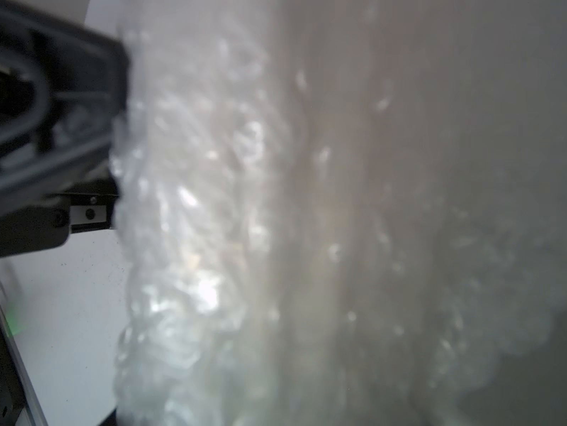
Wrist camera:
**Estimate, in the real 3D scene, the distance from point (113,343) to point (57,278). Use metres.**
0.123 m

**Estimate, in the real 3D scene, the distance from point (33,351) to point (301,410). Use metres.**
0.370 m

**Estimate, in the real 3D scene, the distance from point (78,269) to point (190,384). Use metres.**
0.290 m

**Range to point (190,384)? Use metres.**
0.041 m

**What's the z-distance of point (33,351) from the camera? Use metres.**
0.251 m

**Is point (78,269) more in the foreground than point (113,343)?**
No

